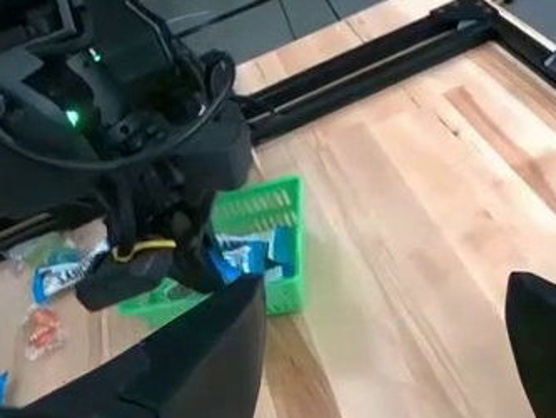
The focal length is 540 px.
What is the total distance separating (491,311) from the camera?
38.7 cm

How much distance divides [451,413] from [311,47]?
511mm

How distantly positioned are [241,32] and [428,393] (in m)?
2.475

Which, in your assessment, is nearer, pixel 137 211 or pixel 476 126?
pixel 137 211

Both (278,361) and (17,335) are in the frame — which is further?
(17,335)

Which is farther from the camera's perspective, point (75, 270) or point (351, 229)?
point (75, 270)

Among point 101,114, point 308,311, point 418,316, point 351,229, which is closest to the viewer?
point 101,114

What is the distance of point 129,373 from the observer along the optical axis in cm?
6.9

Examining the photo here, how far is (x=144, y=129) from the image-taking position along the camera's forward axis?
0.346 metres

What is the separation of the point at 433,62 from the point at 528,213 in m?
0.246

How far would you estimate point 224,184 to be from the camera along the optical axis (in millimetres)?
356

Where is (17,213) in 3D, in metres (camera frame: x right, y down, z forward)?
(-0.131, 0.002, 0.291)

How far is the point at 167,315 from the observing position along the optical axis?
44.4 centimetres

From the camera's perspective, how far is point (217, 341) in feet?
0.254

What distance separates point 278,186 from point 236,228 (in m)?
0.061

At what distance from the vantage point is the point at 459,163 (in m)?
0.496

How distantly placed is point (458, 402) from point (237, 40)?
243.3cm

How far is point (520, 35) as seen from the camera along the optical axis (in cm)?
56.6

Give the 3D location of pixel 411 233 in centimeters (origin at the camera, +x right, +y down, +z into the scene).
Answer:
(11.7, 2.1, 46.1)

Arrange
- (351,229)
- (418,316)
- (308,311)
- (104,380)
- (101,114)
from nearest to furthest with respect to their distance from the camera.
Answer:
(104,380)
(101,114)
(418,316)
(308,311)
(351,229)

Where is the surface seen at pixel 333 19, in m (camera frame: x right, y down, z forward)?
(0.254, -0.859, 2.426)

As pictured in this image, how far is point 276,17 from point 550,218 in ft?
7.873

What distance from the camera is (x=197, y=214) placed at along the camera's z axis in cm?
38.0
